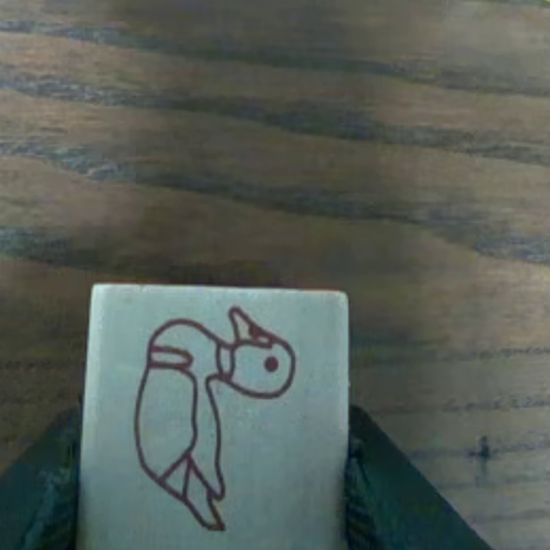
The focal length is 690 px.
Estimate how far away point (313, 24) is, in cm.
12.0
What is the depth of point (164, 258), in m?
0.110
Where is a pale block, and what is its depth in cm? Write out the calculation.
Location: (215, 419)
Edge pixels: (83, 426), (346, 434)
Size in pixels = sqrt((346 - 83)**2 + (434 - 426)**2) = 263 px
True size ~ 3.0 cm
Depth = focal length * true size / size in pixels = 690 * 3.0 / 263 = 7.9 cm
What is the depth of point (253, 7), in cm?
12.0
